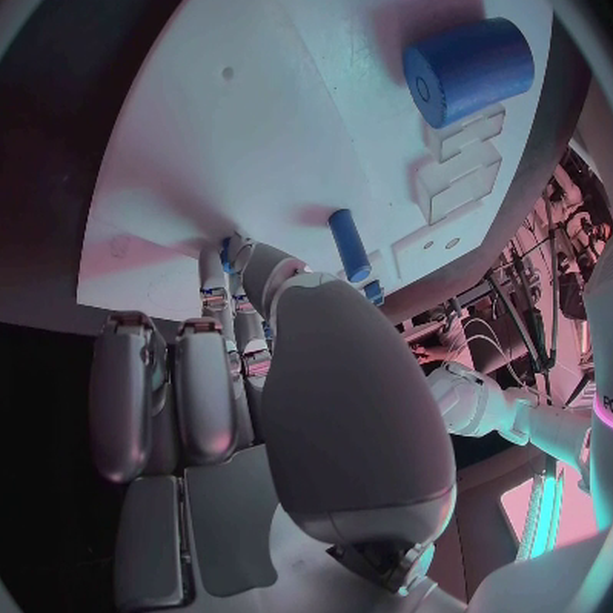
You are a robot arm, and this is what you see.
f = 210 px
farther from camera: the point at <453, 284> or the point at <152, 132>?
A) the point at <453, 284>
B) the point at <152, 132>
A)
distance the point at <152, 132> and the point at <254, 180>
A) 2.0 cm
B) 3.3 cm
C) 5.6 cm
C)
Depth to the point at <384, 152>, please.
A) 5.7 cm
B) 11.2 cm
B)
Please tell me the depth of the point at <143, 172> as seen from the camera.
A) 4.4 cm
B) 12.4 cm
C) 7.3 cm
C)
